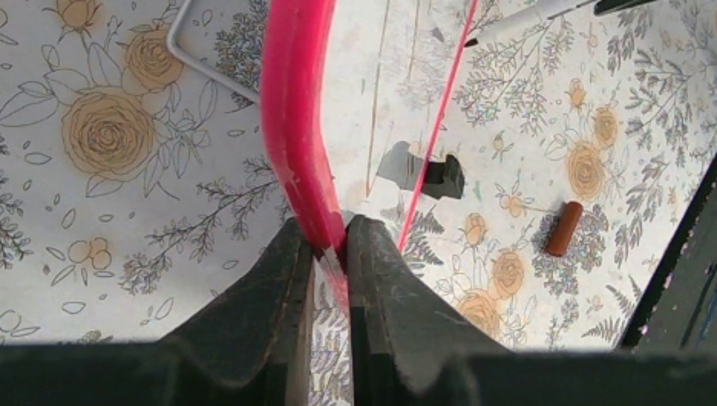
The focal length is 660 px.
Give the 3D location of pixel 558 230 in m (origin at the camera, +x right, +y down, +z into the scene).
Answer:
(0.132, 0.017, 0.440)

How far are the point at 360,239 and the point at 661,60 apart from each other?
1.613 feet

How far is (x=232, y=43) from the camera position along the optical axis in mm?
314

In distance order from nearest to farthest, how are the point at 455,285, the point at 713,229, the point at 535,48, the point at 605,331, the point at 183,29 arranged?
1. the point at 183,29
2. the point at 455,285
3. the point at 535,48
4. the point at 605,331
5. the point at 713,229

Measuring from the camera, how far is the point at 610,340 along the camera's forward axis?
47.6 centimetres

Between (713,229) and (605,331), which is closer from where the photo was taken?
(605,331)

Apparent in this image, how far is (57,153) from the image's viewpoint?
269 millimetres

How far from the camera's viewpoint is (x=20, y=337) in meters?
0.261

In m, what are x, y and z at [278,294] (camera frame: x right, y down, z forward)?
(-0.011, 0.013, 0.095)

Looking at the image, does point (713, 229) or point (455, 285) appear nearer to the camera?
point (455, 285)

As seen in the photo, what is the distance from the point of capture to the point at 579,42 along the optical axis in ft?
1.542

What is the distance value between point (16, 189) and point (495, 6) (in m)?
0.303

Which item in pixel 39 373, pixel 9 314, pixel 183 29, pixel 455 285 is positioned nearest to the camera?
pixel 39 373

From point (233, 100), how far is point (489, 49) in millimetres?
184

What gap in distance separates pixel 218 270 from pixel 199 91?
84mm

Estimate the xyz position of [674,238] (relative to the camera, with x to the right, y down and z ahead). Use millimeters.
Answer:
(253, 27, 531)

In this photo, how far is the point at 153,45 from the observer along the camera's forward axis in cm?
29.2

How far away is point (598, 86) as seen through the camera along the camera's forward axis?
48.0 cm

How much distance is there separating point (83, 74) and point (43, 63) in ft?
0.053

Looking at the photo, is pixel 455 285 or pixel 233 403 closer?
pixel 233 403

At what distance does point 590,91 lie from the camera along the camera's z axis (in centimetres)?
47.5

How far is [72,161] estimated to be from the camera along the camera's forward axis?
272 millimetres

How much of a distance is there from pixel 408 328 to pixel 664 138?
50.7 centimetres
